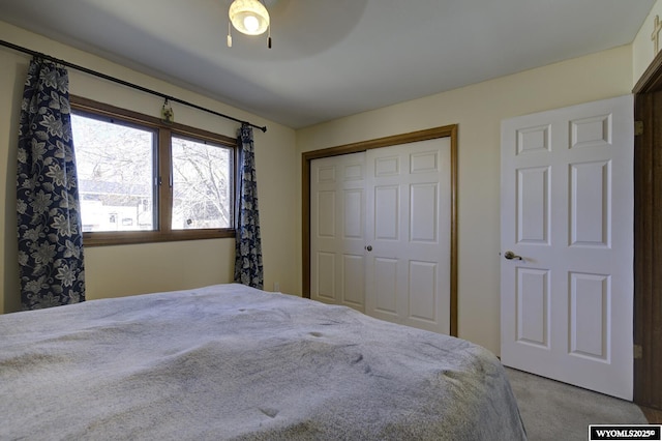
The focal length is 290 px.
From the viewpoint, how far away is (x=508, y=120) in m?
2.38

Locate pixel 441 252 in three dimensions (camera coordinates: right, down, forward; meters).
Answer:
(1.06, 0.30, 2.83)

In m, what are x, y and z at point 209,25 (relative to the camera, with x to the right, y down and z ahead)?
(-0.75, -1.21, 1.82)

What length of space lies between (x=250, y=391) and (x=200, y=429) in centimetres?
16

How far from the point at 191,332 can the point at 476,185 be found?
2438 millimetres

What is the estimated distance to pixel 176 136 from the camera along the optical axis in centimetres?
269

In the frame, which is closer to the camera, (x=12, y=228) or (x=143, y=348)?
(x=143, y=348)

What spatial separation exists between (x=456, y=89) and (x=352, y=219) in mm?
1680

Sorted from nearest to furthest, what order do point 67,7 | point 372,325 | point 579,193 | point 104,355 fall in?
1. point 104,355
2. point 372,325
3. point 67,7
4. point 579,193

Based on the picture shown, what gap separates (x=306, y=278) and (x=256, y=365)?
2945 mm

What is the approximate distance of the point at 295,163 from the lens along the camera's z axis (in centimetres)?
389

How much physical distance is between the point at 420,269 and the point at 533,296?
0.96 m

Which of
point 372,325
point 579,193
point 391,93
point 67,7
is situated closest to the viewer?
point 372,325

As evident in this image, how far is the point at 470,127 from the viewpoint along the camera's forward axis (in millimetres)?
2625

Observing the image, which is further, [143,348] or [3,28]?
[3,28]

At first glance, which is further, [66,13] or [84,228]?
[84,228]

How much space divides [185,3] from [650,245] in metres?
3.15

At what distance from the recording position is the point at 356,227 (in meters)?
3.44

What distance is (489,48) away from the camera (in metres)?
2.06

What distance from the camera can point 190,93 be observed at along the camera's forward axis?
274cm

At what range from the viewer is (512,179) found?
2363 mm

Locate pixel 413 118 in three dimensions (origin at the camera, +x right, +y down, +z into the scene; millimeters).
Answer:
(823, -1019, 2949)

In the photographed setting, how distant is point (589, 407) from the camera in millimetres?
1865
